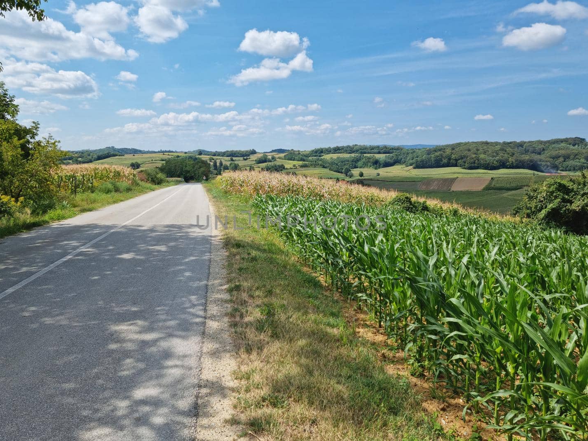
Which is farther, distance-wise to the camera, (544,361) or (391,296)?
(391,296)

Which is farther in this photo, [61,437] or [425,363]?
[425,363]

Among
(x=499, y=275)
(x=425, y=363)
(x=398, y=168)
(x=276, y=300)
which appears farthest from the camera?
(x=398, y=168)

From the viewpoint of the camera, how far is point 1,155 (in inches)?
483

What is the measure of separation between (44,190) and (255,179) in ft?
44.3

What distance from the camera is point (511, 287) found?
2.79m

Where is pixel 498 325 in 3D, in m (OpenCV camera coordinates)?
(1.78, 0.91, 3.06)

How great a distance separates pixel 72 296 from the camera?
5574 mm

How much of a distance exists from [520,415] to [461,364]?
77 cm

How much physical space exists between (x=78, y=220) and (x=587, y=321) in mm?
16162

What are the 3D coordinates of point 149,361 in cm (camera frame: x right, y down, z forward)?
(-154, 150, 371)

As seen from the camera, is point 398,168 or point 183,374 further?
point 398,168

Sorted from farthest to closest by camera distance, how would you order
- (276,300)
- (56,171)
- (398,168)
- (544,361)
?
(398,168), (56,171), (276,300), (544,361)

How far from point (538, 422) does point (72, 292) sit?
634 cm

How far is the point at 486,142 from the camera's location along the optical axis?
6515 centimetres

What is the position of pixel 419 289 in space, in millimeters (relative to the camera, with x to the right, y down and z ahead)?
(1312, 715, 3677)

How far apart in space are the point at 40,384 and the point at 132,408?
1045mm

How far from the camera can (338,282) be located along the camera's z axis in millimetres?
6580

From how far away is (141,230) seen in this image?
39.1ft

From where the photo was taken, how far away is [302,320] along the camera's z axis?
15.8ft

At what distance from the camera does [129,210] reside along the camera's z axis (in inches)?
731

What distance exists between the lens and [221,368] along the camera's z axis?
3.65 m

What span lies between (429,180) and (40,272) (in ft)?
143
